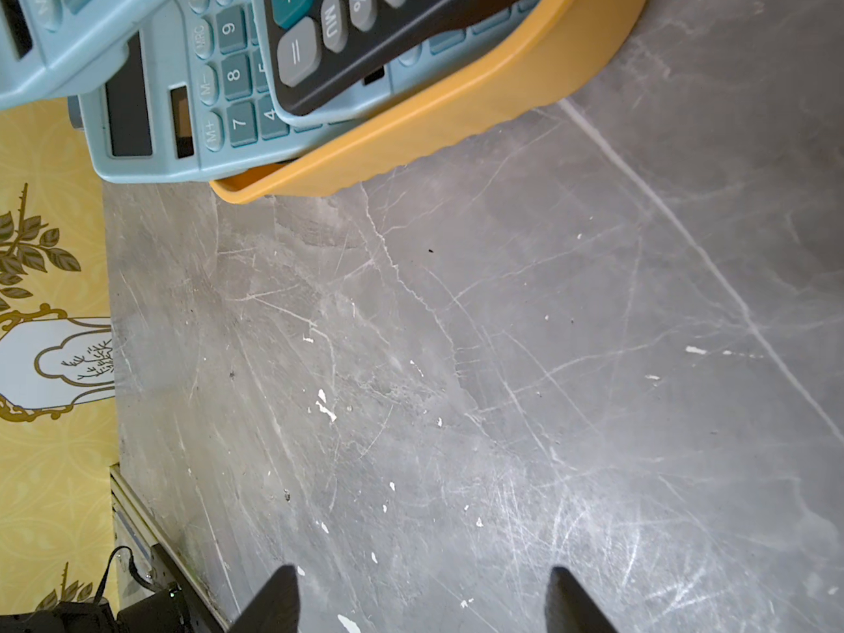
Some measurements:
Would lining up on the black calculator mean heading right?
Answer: no
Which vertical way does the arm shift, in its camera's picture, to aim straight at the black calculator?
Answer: up
